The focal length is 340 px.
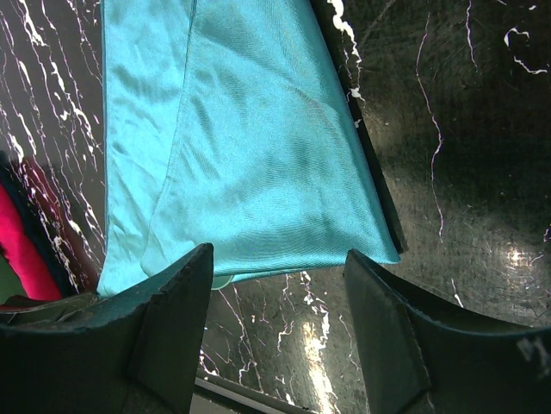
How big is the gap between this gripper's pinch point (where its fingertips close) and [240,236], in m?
0.10

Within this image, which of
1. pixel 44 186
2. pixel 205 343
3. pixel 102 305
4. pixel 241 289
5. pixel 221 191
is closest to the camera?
pixel 102 305

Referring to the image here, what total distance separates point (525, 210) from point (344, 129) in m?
0.10

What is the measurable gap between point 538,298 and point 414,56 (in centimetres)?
13.6

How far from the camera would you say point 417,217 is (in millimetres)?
188

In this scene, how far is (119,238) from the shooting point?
0.38 m

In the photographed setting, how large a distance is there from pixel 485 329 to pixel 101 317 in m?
0.08

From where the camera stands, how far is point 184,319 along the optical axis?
0.349 feet

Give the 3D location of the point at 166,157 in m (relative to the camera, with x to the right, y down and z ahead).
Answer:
(-0.095, -0.045, 0.284)

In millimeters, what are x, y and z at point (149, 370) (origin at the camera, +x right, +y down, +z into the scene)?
(-31, 38, 80)

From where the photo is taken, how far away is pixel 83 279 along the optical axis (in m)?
0.49

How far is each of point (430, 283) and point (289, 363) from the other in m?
0.15

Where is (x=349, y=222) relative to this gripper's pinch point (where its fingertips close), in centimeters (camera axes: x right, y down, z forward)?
(4.4, -1.3, 5.0)

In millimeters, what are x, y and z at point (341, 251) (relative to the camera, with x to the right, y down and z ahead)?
(39, 25, 209)

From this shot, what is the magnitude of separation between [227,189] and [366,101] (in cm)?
11.8

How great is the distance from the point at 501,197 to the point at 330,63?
110 mm

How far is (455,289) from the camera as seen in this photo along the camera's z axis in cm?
19.0

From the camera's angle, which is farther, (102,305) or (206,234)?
(206,234)

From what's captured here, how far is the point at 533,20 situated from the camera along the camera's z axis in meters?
0.14

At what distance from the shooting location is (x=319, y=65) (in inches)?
7.10

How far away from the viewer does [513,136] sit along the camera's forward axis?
0.15m

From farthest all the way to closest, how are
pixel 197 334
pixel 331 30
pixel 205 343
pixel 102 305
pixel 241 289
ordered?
pixel 205 343
pixel 241 289
pixel 331 30
pixel 197 334
pixel 102 305

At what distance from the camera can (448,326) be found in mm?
64

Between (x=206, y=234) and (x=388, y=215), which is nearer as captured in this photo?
(x=388, y=215)

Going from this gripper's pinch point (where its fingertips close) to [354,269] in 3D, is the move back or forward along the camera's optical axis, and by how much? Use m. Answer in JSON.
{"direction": "back", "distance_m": 0.020}

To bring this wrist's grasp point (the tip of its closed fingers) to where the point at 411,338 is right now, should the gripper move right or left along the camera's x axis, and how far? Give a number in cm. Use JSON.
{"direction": "right", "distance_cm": 3.1}

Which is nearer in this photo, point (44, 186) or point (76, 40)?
point (76, 40)
